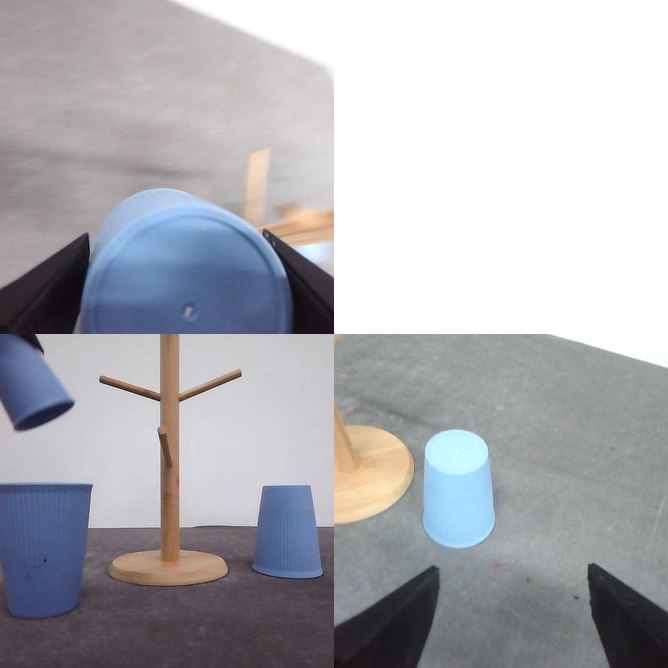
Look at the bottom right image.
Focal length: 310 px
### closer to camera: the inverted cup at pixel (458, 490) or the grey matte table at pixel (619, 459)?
inverted cup

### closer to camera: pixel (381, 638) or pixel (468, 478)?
pixel (381, 638)

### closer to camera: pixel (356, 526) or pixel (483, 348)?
pixel (356, 526)

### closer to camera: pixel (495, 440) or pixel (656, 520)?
pixel (656, 520)

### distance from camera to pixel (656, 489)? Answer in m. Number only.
0.429

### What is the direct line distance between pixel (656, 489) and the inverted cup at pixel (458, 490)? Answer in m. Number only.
0.289

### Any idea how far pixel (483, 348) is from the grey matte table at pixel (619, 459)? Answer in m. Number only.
0.343

